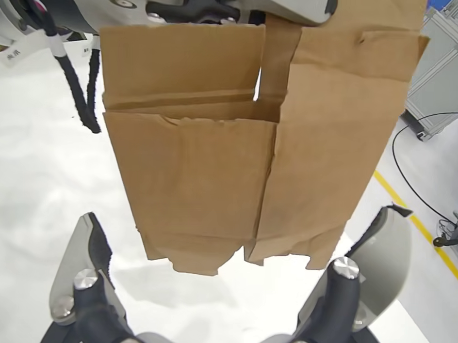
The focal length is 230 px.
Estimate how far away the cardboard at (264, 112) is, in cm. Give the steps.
True span: about 15.3 cm
Edges: (106, 121), (404, 105)
Span in pixels = sqrt((404 - 106)^2 + (121 - 105)^2) = 298 px
Depth = focal length * true span / span in pixels = 230 * 15.3 / 298 = 11.8 cm
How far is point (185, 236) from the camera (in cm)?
16.0
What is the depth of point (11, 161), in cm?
33.5
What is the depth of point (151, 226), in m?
0.156
